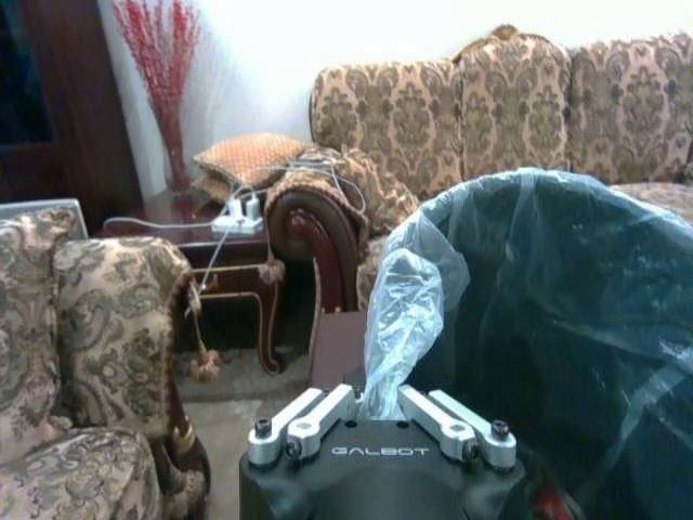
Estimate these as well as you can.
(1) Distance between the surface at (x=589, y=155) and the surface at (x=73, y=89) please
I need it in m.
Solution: 2.53
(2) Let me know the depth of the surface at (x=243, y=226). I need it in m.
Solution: 1.38
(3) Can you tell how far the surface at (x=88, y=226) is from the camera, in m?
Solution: 1.77
